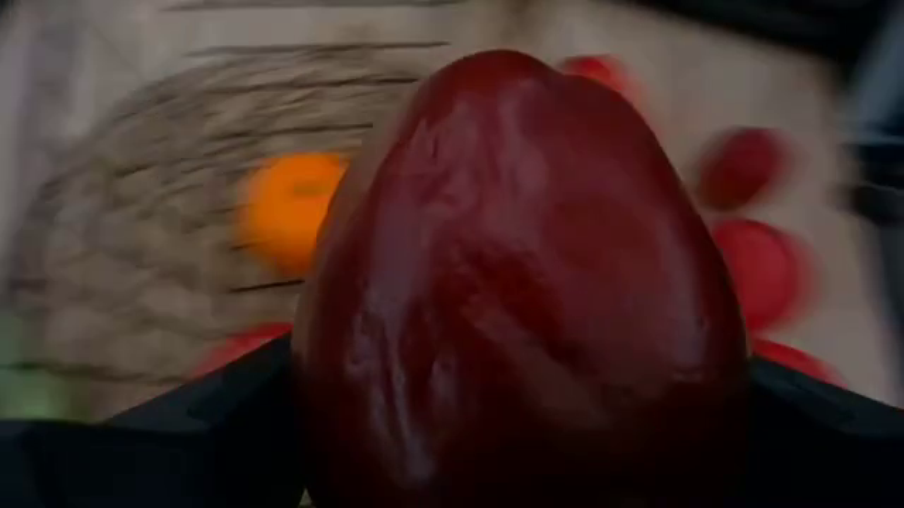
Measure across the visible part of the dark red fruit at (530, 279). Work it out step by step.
Physical size ≈ 6.3 cm
Edge pixels: (315, 279), (728, 279)
Size in pixels = 728 - 315 = 413 px
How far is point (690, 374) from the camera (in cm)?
6.1
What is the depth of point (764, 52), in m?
0.473
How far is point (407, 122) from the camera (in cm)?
7.3
